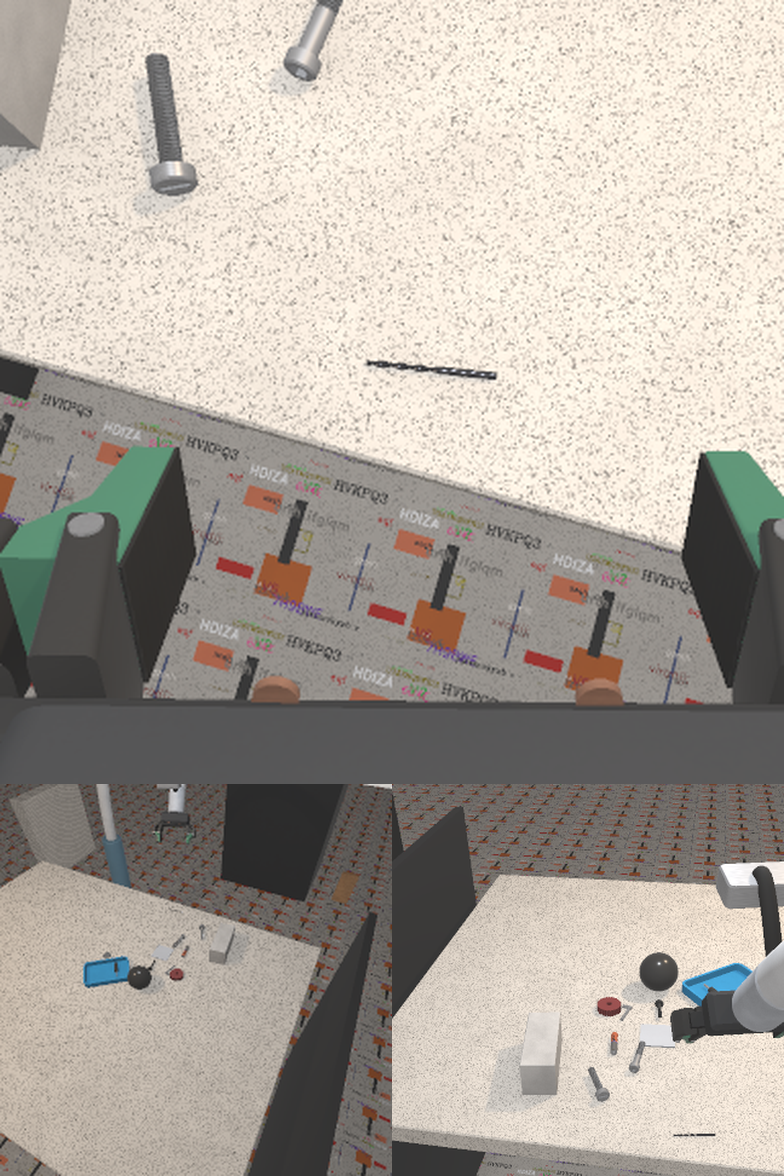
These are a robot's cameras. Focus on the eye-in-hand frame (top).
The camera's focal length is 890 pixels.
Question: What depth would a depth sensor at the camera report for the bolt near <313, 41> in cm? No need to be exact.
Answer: 38

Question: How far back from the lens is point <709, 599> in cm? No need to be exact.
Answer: 13

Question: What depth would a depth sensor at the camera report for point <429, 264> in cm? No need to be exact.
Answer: 37

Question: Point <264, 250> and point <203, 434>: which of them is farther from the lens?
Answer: point <203, 434>

